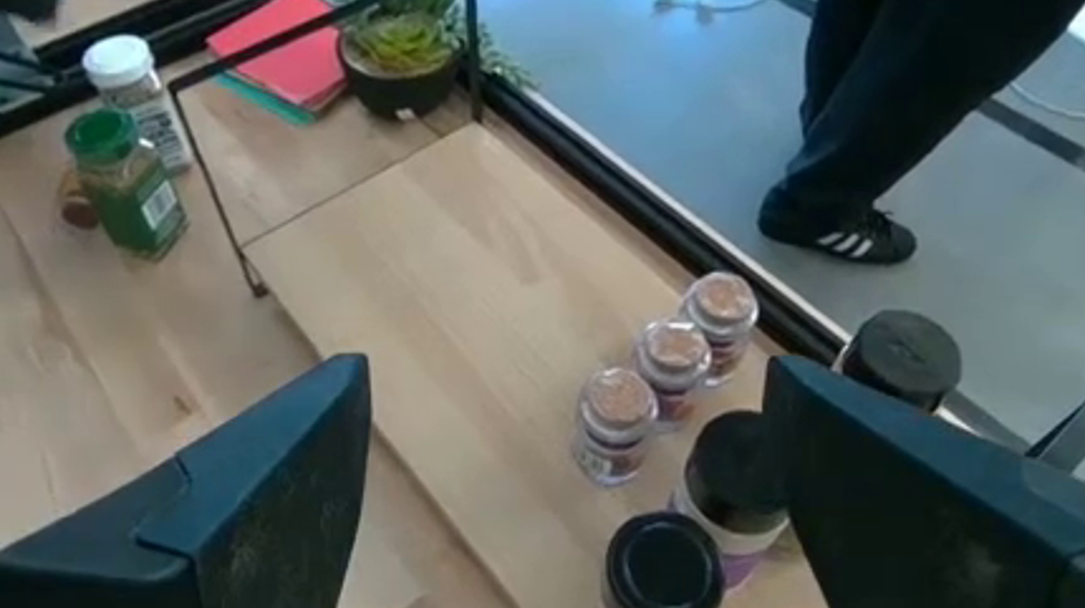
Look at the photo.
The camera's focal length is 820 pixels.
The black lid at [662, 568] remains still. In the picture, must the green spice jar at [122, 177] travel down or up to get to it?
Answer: down
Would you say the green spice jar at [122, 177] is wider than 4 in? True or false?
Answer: false
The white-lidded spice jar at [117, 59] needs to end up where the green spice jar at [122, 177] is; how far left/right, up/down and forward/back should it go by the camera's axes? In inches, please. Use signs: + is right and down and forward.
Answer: (0.8, 3.4, -1.3)
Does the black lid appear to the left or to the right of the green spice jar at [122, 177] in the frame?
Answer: right
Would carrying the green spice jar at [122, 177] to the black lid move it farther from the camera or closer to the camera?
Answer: closer
